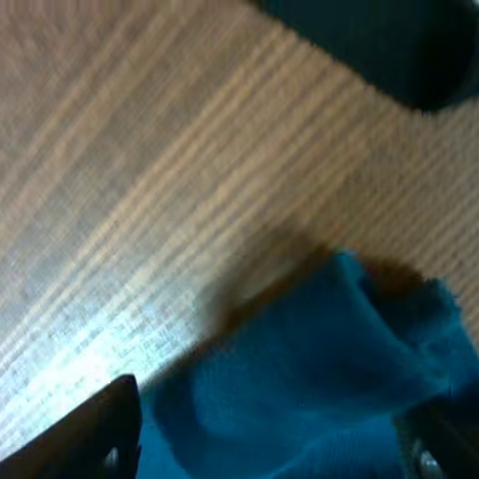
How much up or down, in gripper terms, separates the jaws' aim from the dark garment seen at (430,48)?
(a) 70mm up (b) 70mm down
(a) 70mm up

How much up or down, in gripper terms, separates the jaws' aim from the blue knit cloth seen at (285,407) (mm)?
10mm down

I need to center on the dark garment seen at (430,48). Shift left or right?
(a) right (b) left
(a) right

